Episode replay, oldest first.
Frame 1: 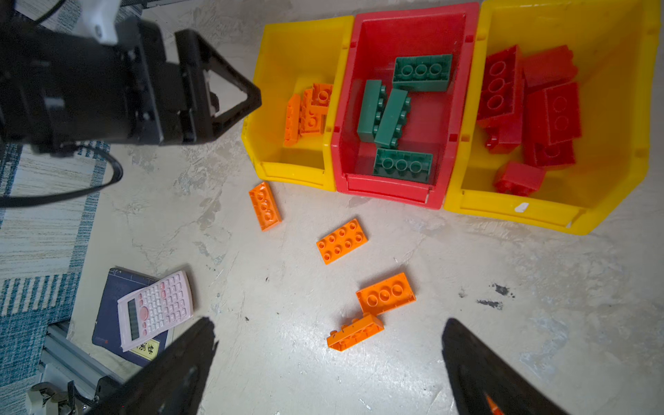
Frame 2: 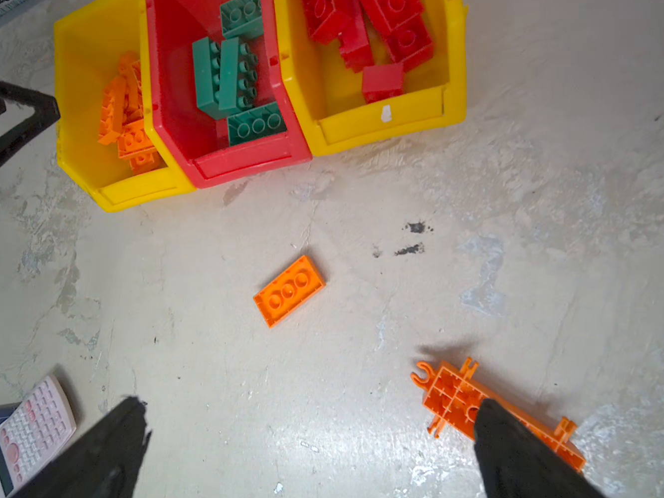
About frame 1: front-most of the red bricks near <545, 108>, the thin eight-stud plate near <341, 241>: red bricks
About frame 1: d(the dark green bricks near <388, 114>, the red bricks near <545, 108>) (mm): 142
